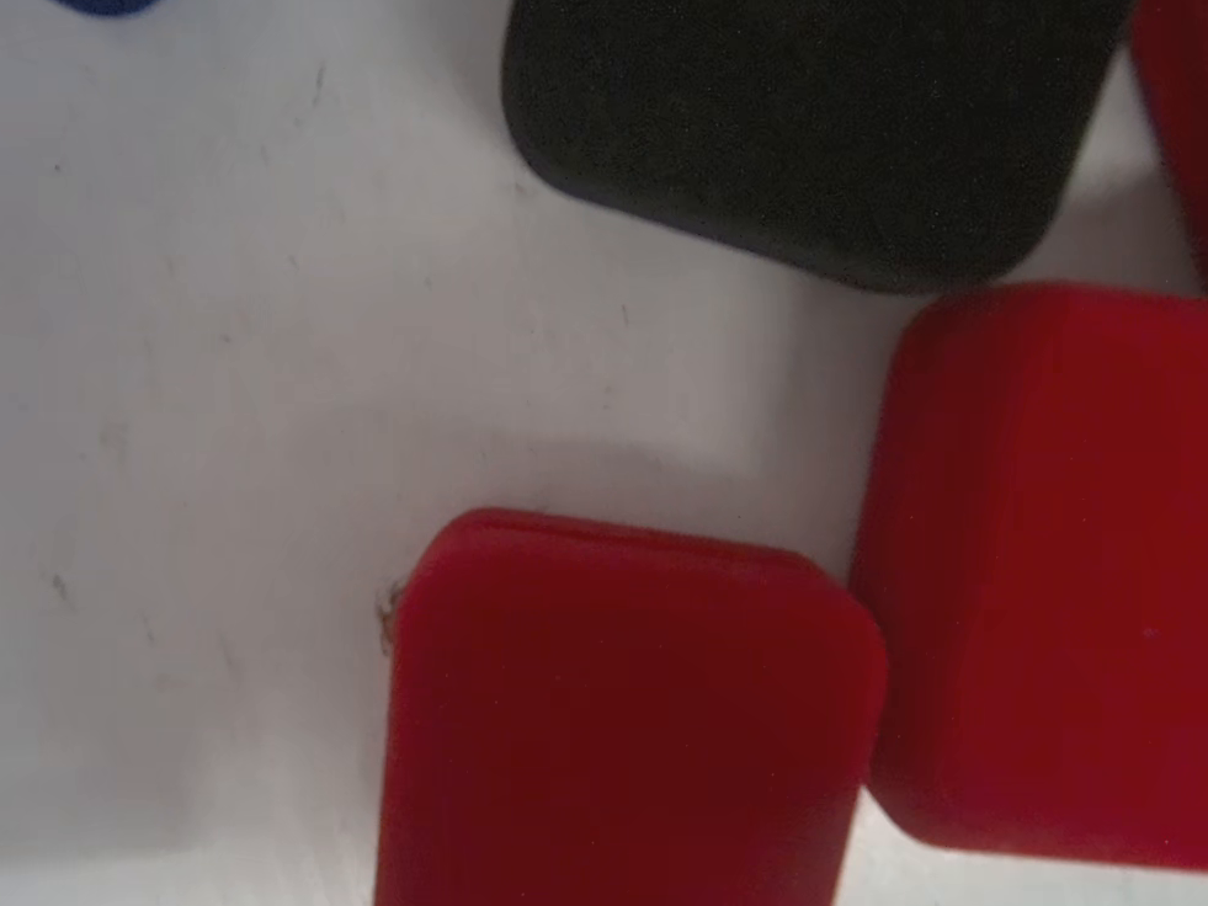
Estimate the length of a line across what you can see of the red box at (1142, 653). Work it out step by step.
Actual span ≈ 6.0 cm
Opposite edges: (1114, 860), (1191, 301)
Apparent span = √((1191 − 1114)² + (860 − 301)²) = 564 px
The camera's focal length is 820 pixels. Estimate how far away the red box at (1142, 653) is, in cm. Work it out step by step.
Depth = focal length × actual span / apparent span = 820 × 6.0 / 564 = 8.7 cm
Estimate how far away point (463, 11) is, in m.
0.093
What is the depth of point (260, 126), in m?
0.096
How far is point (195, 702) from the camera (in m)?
0.115
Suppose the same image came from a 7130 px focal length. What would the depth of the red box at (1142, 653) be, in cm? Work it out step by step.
Depth = focal length × actual span / apparent span = 7130 × 6.0 / 564 = 75.9 cm
